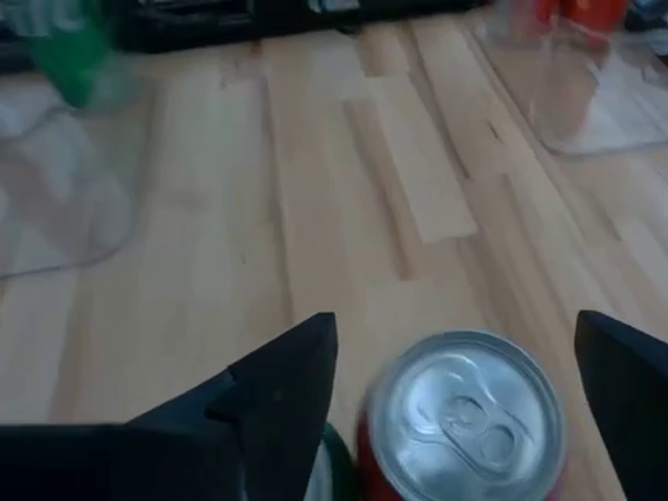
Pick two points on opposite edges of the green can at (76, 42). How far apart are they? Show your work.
Actual span: about 6.0 cm
Edge pixels: (34, 61), (104, 31)
Apparent span = sqrt((104 - 34)^2 + (61 - 31)^2) = 76 px
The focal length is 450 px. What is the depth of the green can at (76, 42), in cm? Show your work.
Depth = focal length * actual span / apparent span = 450 * 6.0 / 76 = 35.5 cm
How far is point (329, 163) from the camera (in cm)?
36.4
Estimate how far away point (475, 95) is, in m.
0.416
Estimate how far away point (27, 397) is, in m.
0.253
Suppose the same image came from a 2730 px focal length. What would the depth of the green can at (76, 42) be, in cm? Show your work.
Depth = focal length * actual span / apparent span = 2730 * 6.0 / 76 = 215.5 cm
